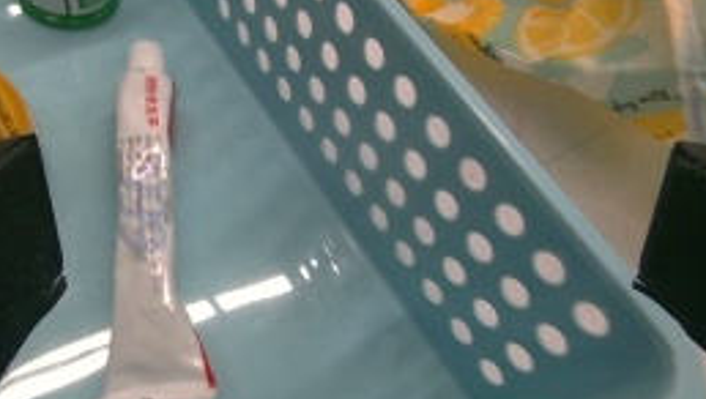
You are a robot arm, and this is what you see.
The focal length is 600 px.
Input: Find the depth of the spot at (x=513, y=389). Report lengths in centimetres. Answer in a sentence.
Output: The depth is 17.4cm.
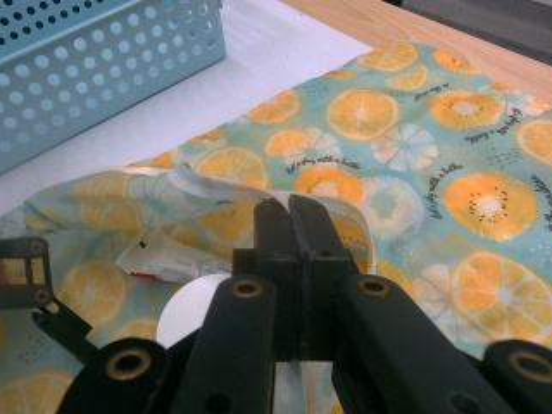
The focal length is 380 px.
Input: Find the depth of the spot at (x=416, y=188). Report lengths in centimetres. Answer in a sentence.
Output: The depth is 24.3cm.
